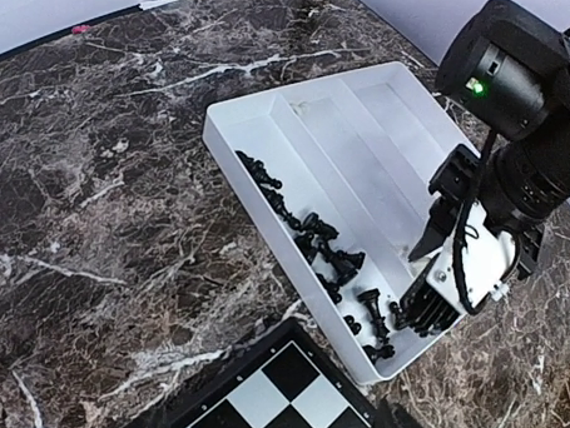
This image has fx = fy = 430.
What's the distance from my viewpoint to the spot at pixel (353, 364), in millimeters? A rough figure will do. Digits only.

305

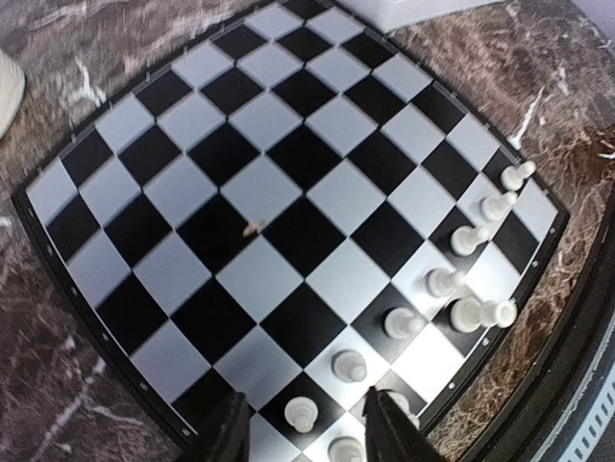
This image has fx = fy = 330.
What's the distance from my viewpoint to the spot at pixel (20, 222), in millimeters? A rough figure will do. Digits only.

174

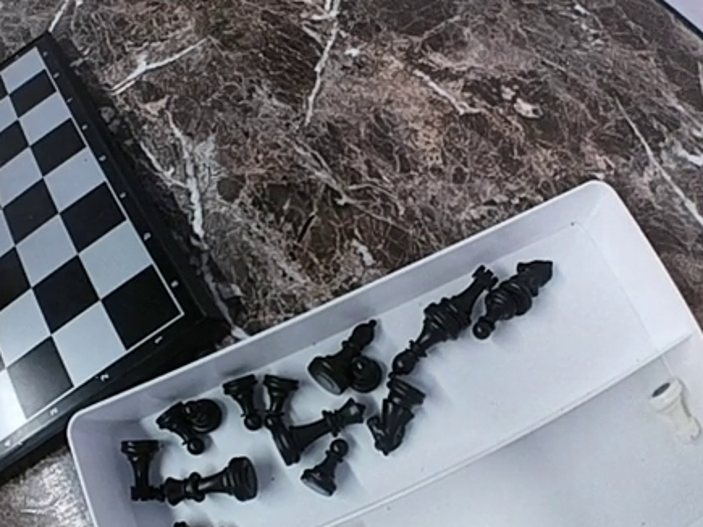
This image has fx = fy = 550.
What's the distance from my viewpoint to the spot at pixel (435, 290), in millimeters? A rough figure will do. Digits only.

244

